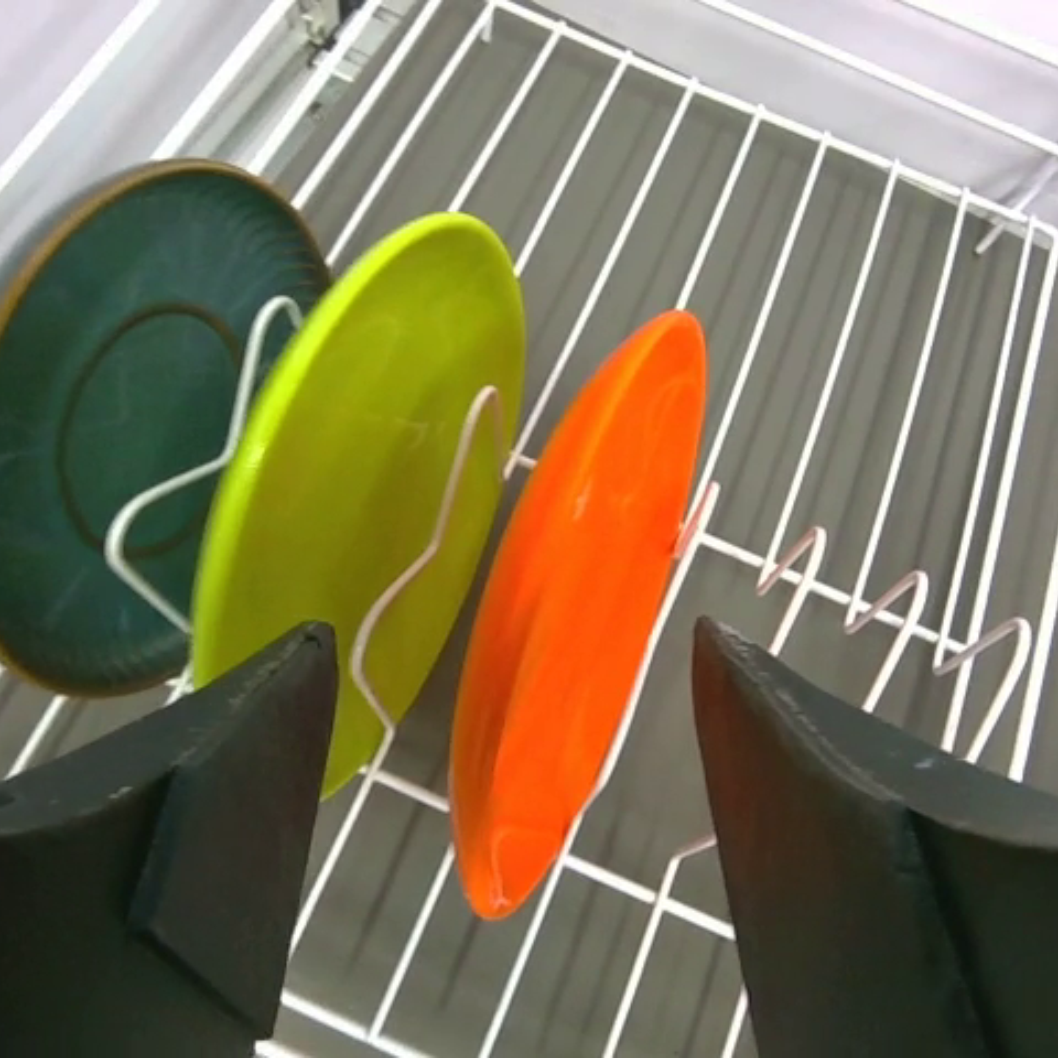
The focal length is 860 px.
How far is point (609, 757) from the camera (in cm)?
25.1
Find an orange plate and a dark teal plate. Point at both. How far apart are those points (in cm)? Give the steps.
Orange plate: at (574, 589), depth ≈ 17.4 cm
Dark teal plate: at (93, 369), depth ≈ 19.8 cm
Difference in the image plane ≈ 12.0 cm
Depth difference = 19.8 − 17.4 = 2.4 cm
Total distance = √(difference in the image plane² + depth difference²) = √(12.0² + 2.4²) = 12.2 cm
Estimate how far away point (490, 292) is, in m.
0.224
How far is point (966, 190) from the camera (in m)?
0.357
